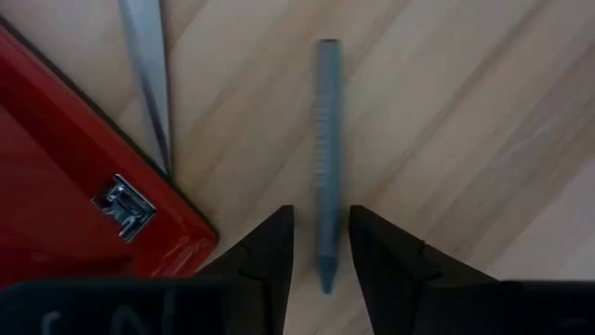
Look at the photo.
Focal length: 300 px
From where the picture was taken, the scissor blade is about 0.103 m away.
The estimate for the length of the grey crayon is 0.090 m.
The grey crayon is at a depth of 0.105 m.
